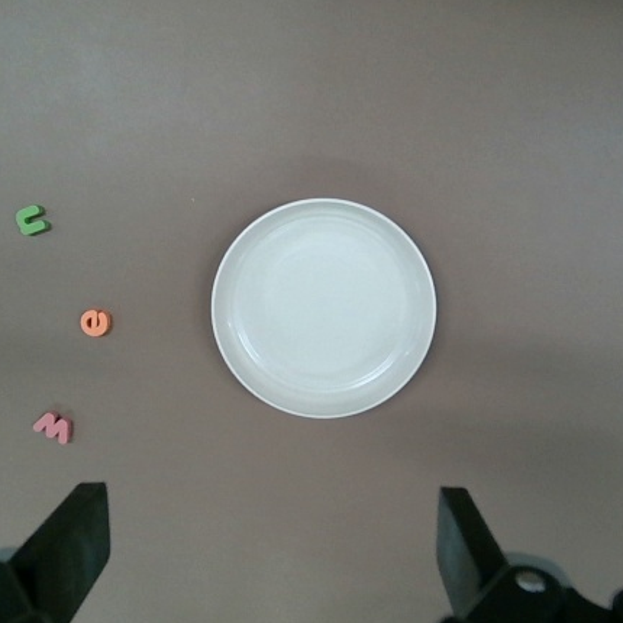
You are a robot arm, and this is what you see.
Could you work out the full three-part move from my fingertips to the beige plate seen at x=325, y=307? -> 0.023 metres to the right, 0.007 metres up and 0.354 metres forward
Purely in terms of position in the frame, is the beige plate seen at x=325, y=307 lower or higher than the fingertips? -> higher
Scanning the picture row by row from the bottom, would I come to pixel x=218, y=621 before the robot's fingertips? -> yes
